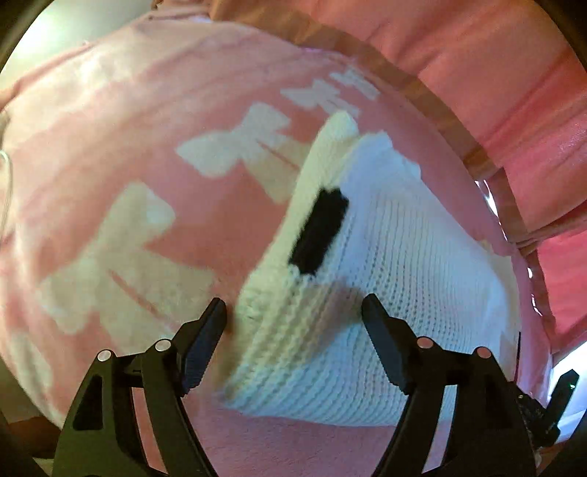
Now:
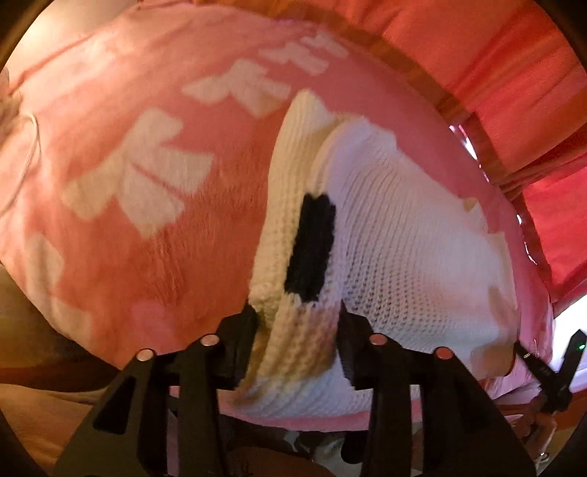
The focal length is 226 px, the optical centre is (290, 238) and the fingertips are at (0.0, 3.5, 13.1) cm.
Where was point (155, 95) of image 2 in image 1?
[140, 157]
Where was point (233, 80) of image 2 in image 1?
[244, 138]
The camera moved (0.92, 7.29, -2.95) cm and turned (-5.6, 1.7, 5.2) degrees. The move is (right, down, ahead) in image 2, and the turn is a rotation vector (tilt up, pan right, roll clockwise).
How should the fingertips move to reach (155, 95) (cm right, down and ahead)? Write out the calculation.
Same point in image 1: (140, 157)
Lens distortion: too large to triangulate
Depth by eye ≈ 15.5 cm
Right of the camera ≈ -13.0 cm
Down from the camera ≈ -13.7 cm
From the fingertips = (right, down, depth) − fingertips = (-13.0, -13.7, 15.5) − (0.0, 3.5, 13.1) = (-13.0, -17.2, 2.4) cm
If I closed now, would that point be between the fingertips? no
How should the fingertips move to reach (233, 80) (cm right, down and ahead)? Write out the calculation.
Same point in image 1: (244, 138)
Lens distortion: too large to triangulate
Depth by eye ≈ 19.3 cm
Right of the camera ≈ -6.1 cm
Down from the camera ≈ -16.8 cm
From the fingertips = (right, down, depth) − fingertips = (-6.1, -16.8, 19.3) − (0.0, 3.5, 13.1) = (-6.1, -20.3, 6.2) cm
If I closed now, would that point be between the fingertips? no
